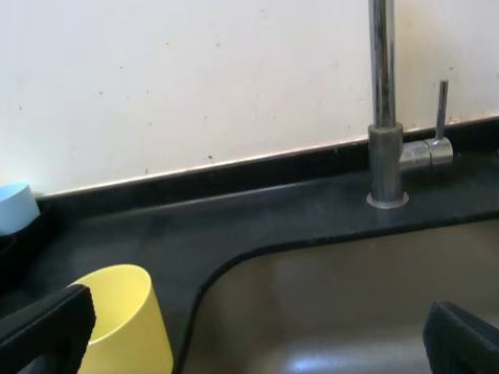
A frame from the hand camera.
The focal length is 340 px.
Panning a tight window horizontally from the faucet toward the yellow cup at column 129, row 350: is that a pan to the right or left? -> left
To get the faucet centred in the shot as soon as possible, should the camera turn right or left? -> right
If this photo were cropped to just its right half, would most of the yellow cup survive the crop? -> no
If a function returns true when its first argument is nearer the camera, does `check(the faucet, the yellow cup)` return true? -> no
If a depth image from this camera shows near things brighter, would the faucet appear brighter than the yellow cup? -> no
